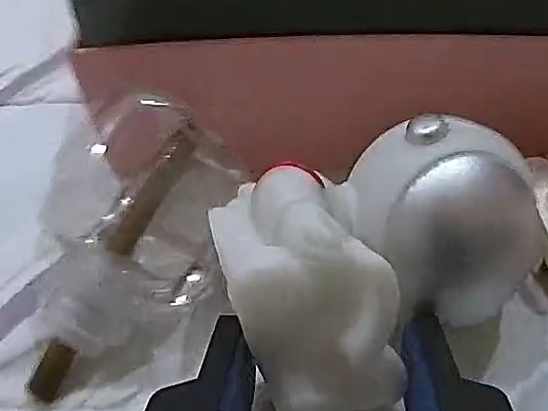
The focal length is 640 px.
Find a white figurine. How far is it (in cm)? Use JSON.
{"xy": [316, 300], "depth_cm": 10.2}
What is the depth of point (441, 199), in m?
0.113
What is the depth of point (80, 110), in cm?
18.0
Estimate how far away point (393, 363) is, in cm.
11.0
